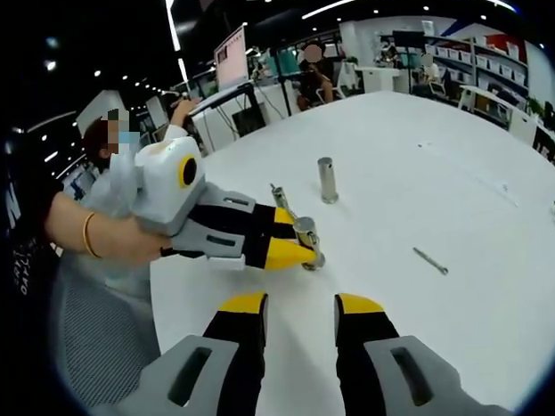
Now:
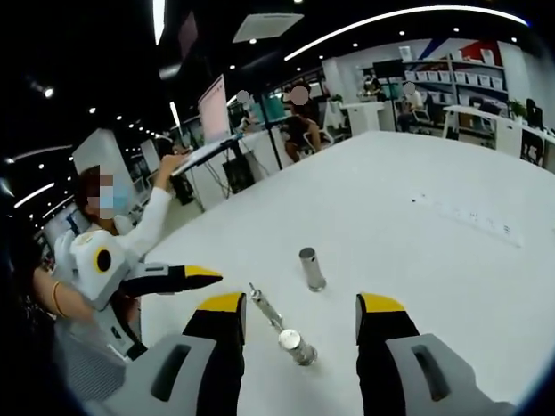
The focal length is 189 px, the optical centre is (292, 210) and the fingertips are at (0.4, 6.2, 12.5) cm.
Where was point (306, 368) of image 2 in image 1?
[312, 272]
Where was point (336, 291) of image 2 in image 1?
[346, 208]
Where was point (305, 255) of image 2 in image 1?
[323, 162]
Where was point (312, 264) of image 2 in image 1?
[328, 170]
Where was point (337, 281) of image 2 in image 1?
[348, 201]
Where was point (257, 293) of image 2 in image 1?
[278, 190]
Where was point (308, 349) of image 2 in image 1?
[318, 253]
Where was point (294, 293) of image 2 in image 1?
[308, 202]
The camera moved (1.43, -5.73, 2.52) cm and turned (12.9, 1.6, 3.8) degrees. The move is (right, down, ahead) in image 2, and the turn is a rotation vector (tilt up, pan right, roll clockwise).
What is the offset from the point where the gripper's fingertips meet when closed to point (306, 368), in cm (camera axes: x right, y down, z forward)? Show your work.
Same point in image 1: (312, 272)
Lens distortion: too large to triangulate
Estimated depth ≈ 14.6 cm
Right of the camera ≈ 1.5 cm
Down from the camera ≈ 16.6 cm
From the fingertips = (right, down, depth) − fingertips = (1.5, 16.6, 14.6) − (0.4, 6.2, 12.5) = (1.1, 10.4, 2.1) cm
Between the fingers? no
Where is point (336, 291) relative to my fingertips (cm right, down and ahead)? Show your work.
Same point in image 1: (346, 208)
Lens distortion: too large to triangulate
Estimated depth ≈ 22.4 cm
Right of the camera ≈ 5.7 cm
Down from the camera ≈ 10.5 cm
From the fingertips = (right, down, depth) − fingertips = (5.7, 10.5, 22.4) − (0.4, 6.2, 12.5) = (5.3, 4.3, 9.9) cm
Between the fingers? no
